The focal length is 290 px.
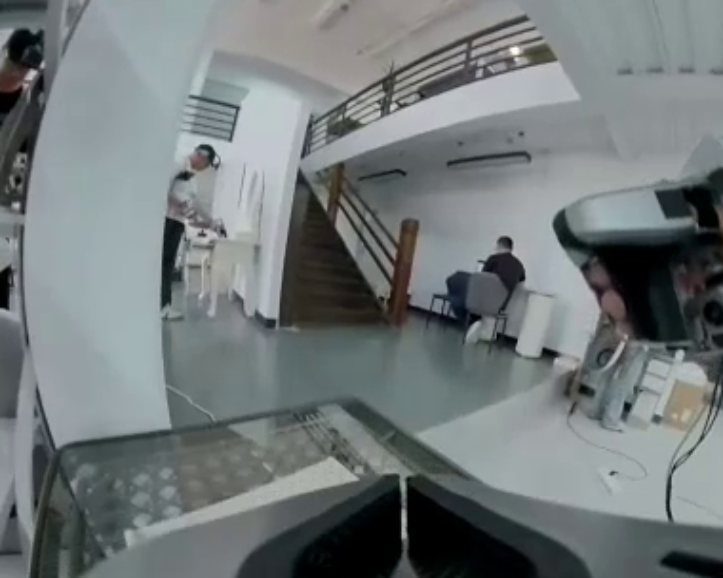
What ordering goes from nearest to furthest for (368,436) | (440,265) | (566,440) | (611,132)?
(368,436) → (566,440) → (611,132) → (440,265)

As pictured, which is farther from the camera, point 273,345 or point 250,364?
point 273,345

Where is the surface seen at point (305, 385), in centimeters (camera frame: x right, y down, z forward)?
(-31.5, 51.6, 150.6)

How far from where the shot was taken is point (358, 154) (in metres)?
4.182

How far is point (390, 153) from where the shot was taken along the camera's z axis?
4.176m

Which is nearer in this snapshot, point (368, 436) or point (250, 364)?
point (368, 436)

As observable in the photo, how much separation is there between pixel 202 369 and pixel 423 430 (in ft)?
4.088

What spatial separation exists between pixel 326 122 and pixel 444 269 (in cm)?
377.5

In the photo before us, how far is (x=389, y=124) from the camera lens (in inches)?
141.96

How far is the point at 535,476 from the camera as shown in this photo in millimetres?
1207

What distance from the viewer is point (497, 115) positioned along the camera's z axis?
2.398 m

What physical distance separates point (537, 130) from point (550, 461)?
341.7cm

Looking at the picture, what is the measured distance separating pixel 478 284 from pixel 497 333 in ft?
3.198

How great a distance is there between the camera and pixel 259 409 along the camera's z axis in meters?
1.184

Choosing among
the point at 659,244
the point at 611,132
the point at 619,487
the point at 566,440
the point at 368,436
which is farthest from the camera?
the point at 611,132

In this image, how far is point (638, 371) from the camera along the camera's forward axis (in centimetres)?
174.7

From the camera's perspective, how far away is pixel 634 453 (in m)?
1.333

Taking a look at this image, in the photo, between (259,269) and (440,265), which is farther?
(440,265)

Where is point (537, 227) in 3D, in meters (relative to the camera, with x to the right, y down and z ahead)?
(2.092, -0.817, 3.110)

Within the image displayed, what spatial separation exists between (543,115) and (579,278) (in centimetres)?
174.8

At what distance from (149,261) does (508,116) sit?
9.897 feet

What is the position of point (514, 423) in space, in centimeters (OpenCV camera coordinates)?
(107.1, 92.6, 168.6)

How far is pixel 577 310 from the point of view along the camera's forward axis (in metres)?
2.649
